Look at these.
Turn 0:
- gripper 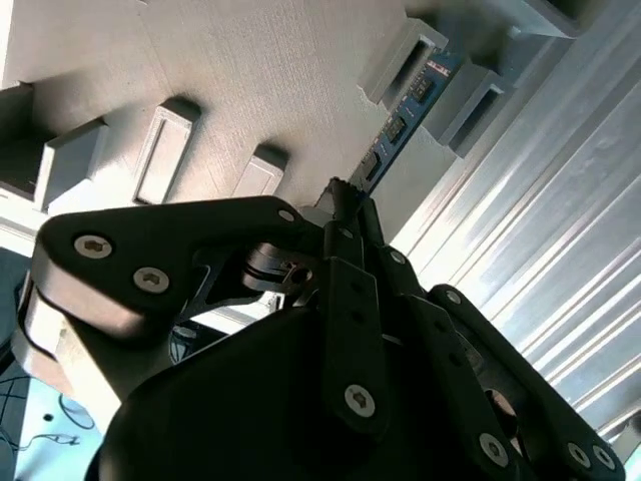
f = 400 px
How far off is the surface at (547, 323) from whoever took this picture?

26.3 cm.

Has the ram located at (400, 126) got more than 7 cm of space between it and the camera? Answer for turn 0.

Yes.

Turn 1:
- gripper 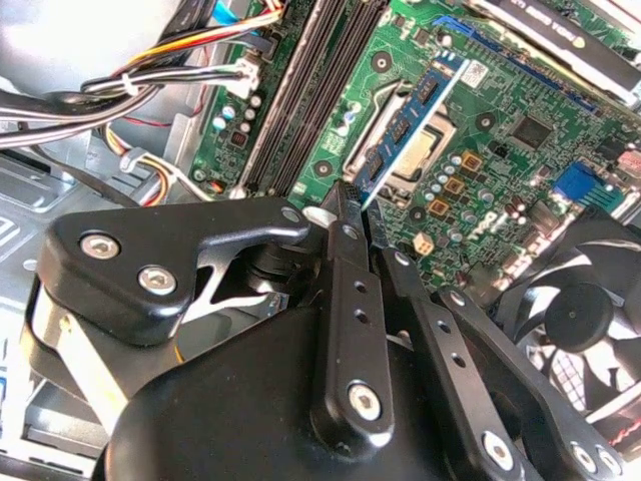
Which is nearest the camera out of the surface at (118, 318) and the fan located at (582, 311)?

The surface at (118, 318).

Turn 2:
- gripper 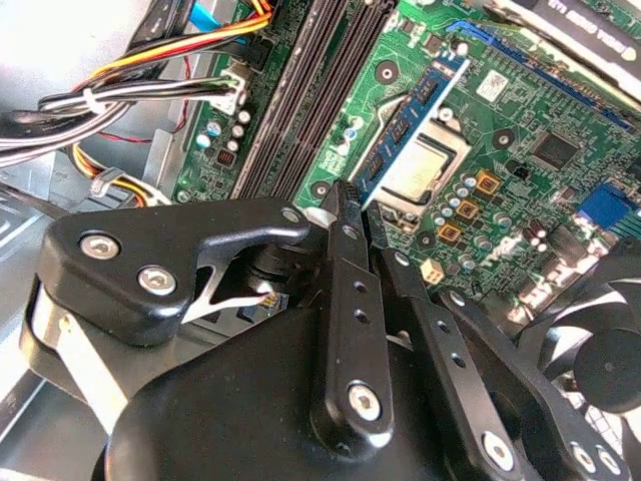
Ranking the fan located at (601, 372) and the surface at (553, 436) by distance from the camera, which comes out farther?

The fan located at (601, 372).

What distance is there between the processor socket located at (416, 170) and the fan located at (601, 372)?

13.1 cm.

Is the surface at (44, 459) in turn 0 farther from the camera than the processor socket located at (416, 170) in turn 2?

Yes.

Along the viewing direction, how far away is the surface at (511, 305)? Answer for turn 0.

25.5 cm.

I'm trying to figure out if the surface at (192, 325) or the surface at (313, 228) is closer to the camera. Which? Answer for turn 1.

The surface at (313, 228).

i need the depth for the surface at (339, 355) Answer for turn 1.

7.2 cm.

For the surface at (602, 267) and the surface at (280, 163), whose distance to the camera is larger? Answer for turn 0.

The surface at (602, 267).

